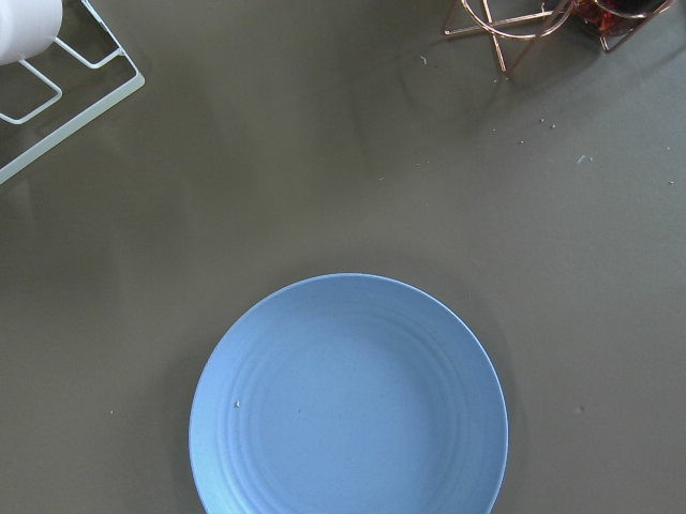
<question>camera to the point at (187, 237) distance pls</question>
<answer>~38.9 cm</answer>
<question>Quick sanity check: the plate at (349, 397) more than 20 cm out from the camera? True or false?</question>
<answer>true</answer>
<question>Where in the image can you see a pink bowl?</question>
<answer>not in view</answer>
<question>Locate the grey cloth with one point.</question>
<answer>can't see any grey cloth</answer>
